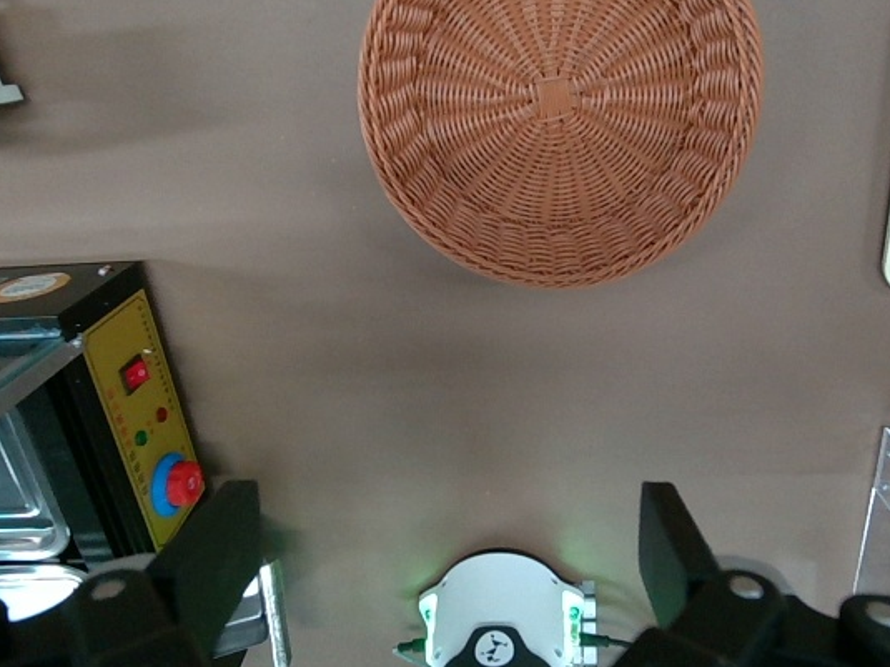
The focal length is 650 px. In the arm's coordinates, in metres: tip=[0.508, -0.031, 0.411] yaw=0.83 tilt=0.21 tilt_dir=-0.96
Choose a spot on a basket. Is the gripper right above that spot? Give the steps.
Basket: at (563, 77)
Spot straight below the gripper: (507, 171)
Gap right in the image ≈ 0.044 m
Gap up in the image ≈ 0.074 m
Image right, in the arm's axes = (cos(yaw), sin(yaw)) = (cos(0.83), sin(0.83)) = (0.675, 0.738)
Image up, in the arm's axes = (-sin(yaw), cos(yaw)) = (-0.738, 0.675)
Move = gap right · image right + gap up · image up = 0.044 · (0.675, 0.738) + 0.074 · (-0.738, 0.675) = (-0.025, 0.082) m
New position = tip + move = (0.508, -0.031) + (-0.025, 0.082) = (0.483, 0.051) m
Length of the move = √((-0.025)² + 0.082²) = 0.086 m
Lined up (within 0.02 m)? 0.086 ≥ 0.02, so no
